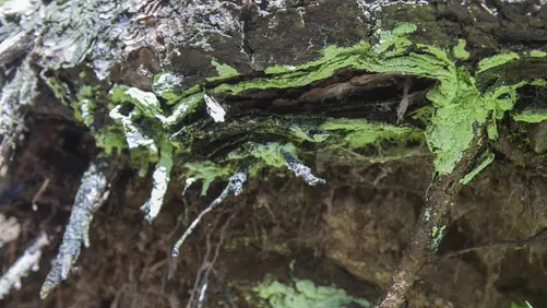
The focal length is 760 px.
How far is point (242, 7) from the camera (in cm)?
44.8
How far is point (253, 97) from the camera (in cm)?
49.6
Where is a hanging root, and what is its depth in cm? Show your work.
Position in the image: (79, 222)
Edges: (45, 297), (106, 157)
Size in the image = √((106 - 45)² + (297 - 157)²) = 153 px
Actual size ≈ 11.4 cm
Distance from the camera = focal length × actual size / size in the image = 760 × 11.4 / 153 = 56.6 cm
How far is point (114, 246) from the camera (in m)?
0.646
